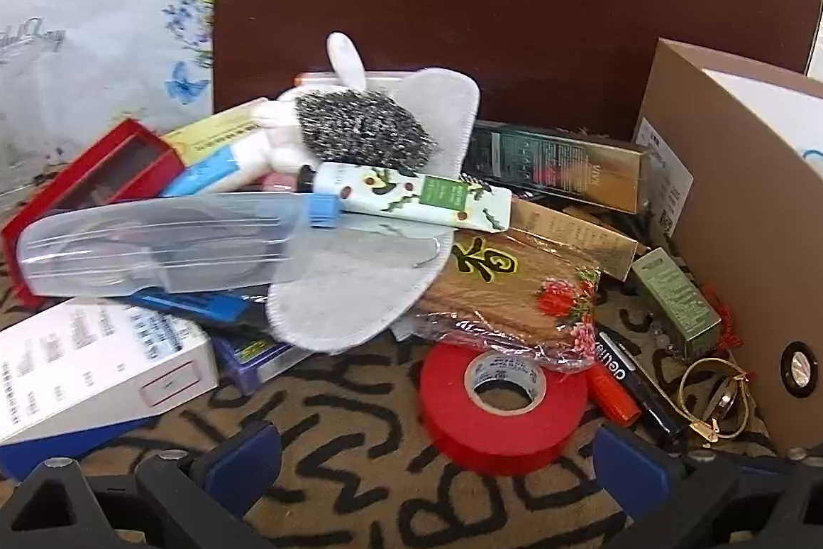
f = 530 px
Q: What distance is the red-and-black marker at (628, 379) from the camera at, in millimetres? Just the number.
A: 231
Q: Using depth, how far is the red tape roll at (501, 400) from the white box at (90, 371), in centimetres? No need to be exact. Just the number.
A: 18
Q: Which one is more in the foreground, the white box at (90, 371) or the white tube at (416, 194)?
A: white box
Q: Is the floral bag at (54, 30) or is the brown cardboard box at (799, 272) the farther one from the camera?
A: floral bag
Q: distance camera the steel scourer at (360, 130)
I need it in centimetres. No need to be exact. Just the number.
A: 26
